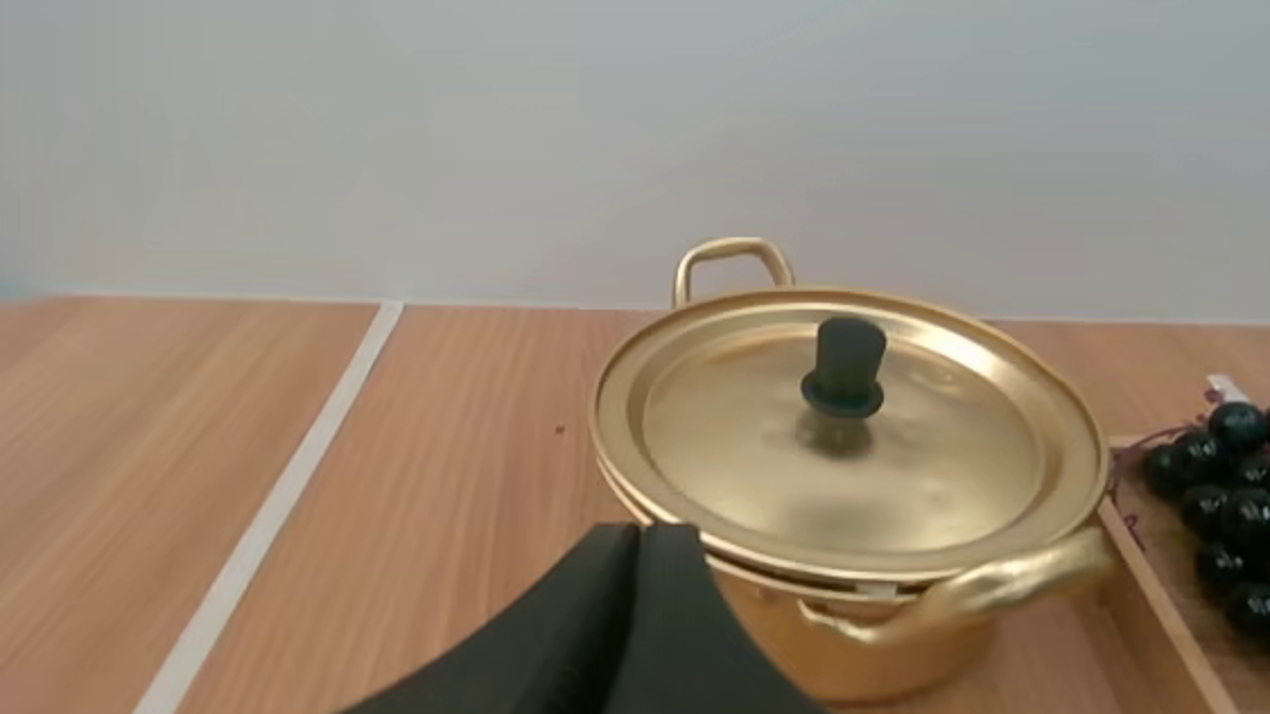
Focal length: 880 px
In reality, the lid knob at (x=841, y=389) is 21 mm wide.
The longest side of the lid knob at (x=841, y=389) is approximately 35 mm.
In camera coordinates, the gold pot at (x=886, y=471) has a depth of 290 mm.
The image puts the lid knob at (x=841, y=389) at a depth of 298 mm.
